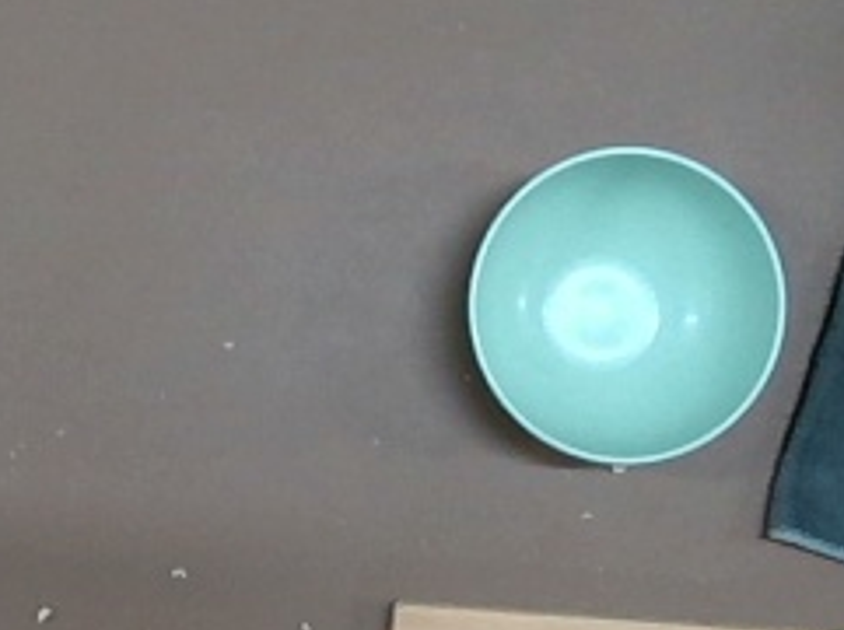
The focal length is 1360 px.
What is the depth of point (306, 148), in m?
0.62
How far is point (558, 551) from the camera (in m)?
0.62
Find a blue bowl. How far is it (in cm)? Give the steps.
Pixel: (625, 306)
Edge pixels: (626, 148), (626, 463)
Apparent span = 463 - 148 = 315 px
Physical span ≈ 13.5 cm
Depth = focal length × physical span / apparent span = 1360 × 13.5 / 315 = 58.3 cm
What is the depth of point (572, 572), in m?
0.62
